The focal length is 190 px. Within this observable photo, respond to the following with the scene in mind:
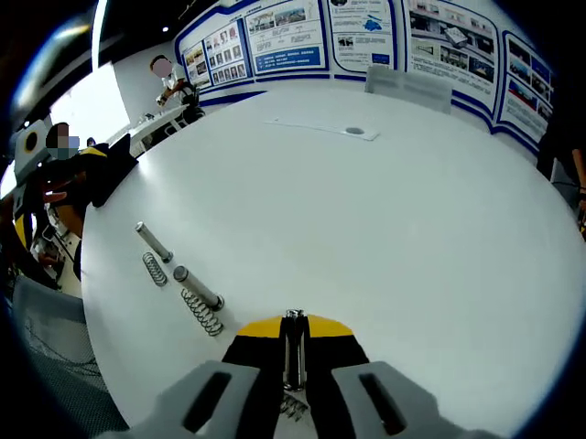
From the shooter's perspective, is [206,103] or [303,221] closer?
[303,221]

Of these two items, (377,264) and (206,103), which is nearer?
(377,264)

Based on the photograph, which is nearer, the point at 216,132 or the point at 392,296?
the point at 392,296

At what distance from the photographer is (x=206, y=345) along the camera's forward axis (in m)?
0.126

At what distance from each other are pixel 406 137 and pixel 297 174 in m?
0.272

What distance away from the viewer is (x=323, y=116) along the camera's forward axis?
44.6cm

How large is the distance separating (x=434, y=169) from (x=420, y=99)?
0.677m

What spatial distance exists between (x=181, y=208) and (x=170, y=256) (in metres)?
0.088

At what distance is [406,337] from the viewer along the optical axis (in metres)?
0.114

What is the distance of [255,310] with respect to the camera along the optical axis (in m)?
0.146

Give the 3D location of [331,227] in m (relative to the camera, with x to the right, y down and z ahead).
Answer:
(0.036, 0.001, 0.196)

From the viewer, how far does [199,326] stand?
0.138 m

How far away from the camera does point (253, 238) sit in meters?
0.198

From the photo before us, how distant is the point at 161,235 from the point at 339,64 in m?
2.233

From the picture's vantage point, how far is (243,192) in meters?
0.253

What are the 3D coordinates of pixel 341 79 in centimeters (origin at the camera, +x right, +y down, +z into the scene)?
(49.3, -159.5, 160.1)

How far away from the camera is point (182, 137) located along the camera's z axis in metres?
0.524
